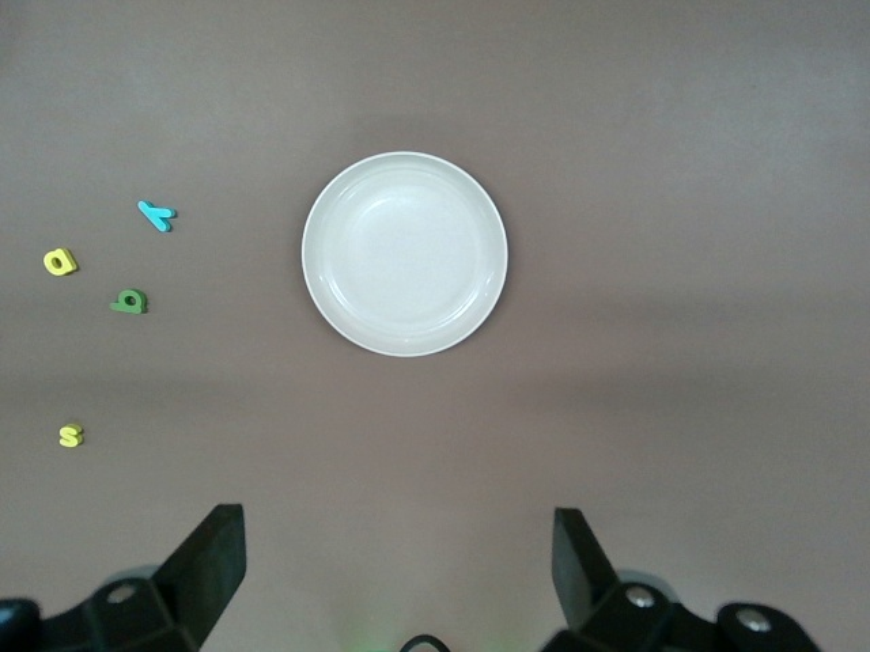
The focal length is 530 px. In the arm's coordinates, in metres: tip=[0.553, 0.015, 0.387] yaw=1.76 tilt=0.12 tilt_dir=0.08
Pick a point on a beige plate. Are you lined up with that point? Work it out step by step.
Beige plate: at (405, 256)
Spot straight below the gripper: (428, 299)
Gap right in the picture ≈ -0.022 m
Gap up in the picture ≈ 0.044 m
Picture right, in the arm's axes = (cos(yaw), sin(yaw)) = (cos(1.76), sin(1.76)) = (-0.188, 0.982)
Picture up, in the arm's axes = (-sin(yaw), cos(yaw)) = (-0.982, -0.188)
Move = gap right * picture right + gap up * picture up = -0.022 * (-0.188, 0.982) + 0.044 * (-0.982, -0.188) = (-0.039, -0.030) m
Goal = tip + move = (0.553, 0.015) + (-0.039, -0.030) = (0.514, -0.015) m
Length of the move = sqrt((-0.039)^2 + (-0.030)^2) = 0.049 m
Lined up (within 0.02 m)? 0.049 >= 0.02, so no
